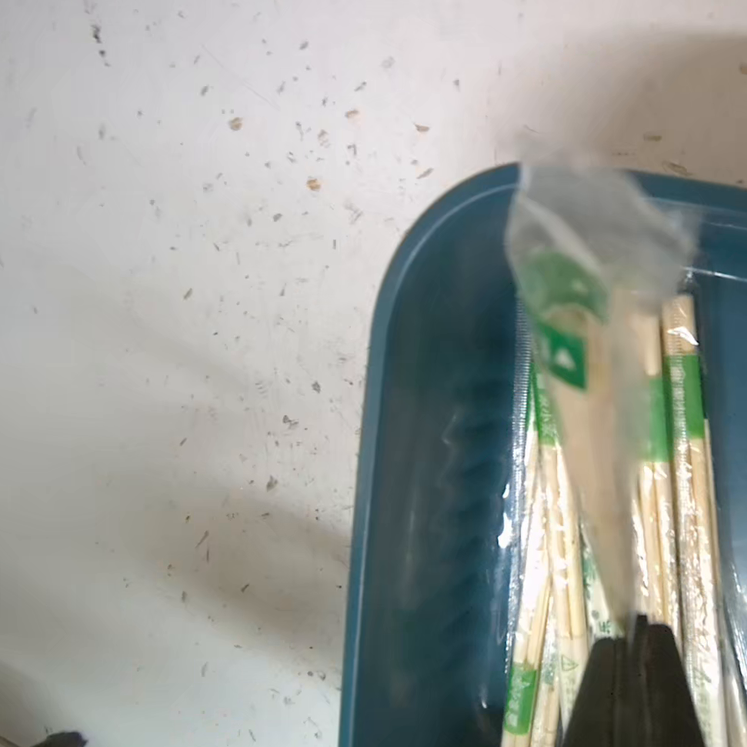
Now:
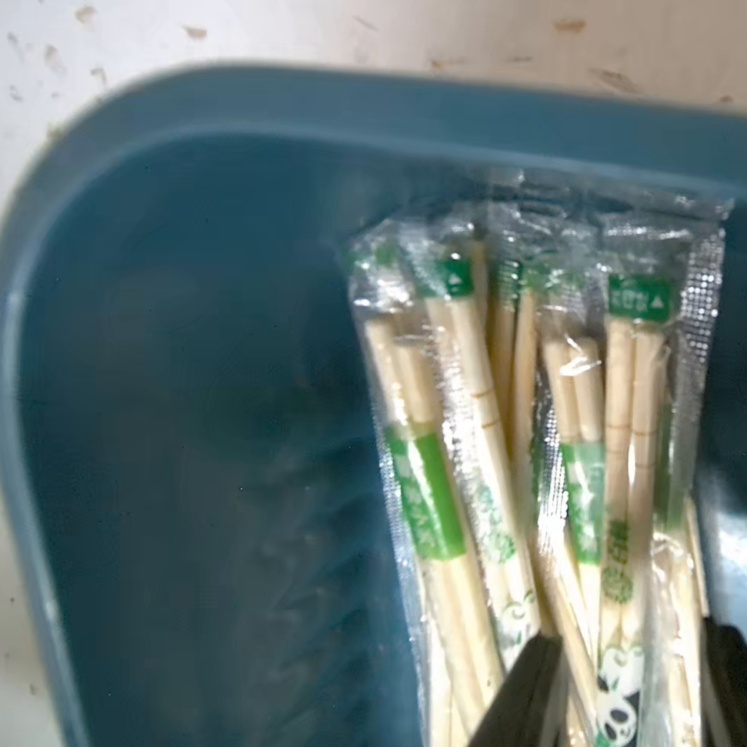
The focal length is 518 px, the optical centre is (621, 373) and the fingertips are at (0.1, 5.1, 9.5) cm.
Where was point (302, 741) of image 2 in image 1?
[437, 589]
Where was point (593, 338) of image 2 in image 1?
[656, 311]
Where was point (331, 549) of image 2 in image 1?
[465, 455]
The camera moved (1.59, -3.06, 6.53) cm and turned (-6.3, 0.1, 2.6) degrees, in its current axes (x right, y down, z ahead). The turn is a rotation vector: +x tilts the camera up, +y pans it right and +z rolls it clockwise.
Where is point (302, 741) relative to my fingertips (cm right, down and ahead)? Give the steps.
Match in image 1: (437, 589)
Lens distortion: small
Corrected for the turn = (437, 589) rotated by (6.3, -0.1, -2.6) degrees = (452, 533)
Disparity in y = 533 - 741 = -208 px
Pixels from centre = 533 - 373 = 160 px
Depth = (focal length * move down - pixels from centre * move ahead) / disparity = (518 * (-3.06) - 160 * 6.53) / (-208) = (-1585.08 - 1044.8) / (-208) = -2629.88 / (-208) = 12.6 cm
Right of the camera: about -7.8 cm
Down from the camera: about 8.4 cm
From the fingertips = (right, down, depth) - fingertips = (-7.8, 8.4, 12.6) - (0.1, 5.1, 9.5) = (-7.9, 3.3, 3.1) cm
Is that point where the fingertips would close? no
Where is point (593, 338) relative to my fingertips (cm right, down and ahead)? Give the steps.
Match in image 1: (656, 311)
Lens distortion: small
Corrected for the turn = (656, 311) rotated by (6.3, -0.1, -2.6) degrees = (652, 251)
Disparity in y = 251 - 338 = -87 px
Pixels from centre = 251 - 373 = -122 px
Depth = (focal length * move down - pixels from centre * move ahead) / disparity = (518 * (-3.06) - (-122) * 6.53) / (-87) = (-1585.08 - (-796.66)) / (-87) = -788.42 / (-87) = 9.1 cm
Right of the camera = (x - centre x) * depth / focal length = (593 - 621) * 9.1 / 518 = -0.5 cm
Down from the camera = (y - centre y) * depth / focal length = (338 - 373) * 9.1 / 518 = -0.6 cm
From the fingertips = (right, down, depth) - fingertips = (-0.5, -0.6, 9.1) - (0.1, 5.1, 9.5) = (-0.6, -5.7, -0.4) cm
Is that point where the fingertips would close? no
